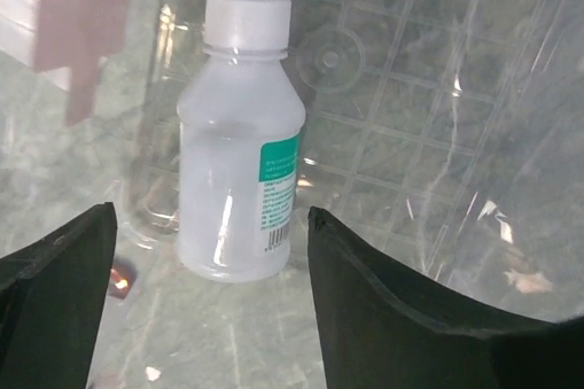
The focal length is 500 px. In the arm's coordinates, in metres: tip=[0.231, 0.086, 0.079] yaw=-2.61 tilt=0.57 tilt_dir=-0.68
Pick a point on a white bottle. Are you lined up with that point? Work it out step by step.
White bottle: pixel (239, 169)
Where the gripper would land: (222, 194)
Error right in the image ≈ 0.006 m
Error up in the image ≈ 0.009 m
Image right, in the arm's axes = (cos(yaw), sin(yaw)) = (cos(-2.61), sin(-2.61)) = (-0.862, -0.507)
Image up, in the arm's axes = (-sin(yaw), cos(yaw)) = (0.507, -0.862)
Move = error right × image right + error up × image up = 0.006 × (-0.862, -0.507) + 0.009 × (0.507, -0.862) = (-0.001, -0.011) m
Target = tip + move = (0.231, 0.086) + (-0.001, -0.011) = (0.230, 0.075) m
Distance to move = √((-0.001)² + (-0.011)²) = 0.011 m
Lined up (within 0.02 m)? 0.011 < 0.02, so yes
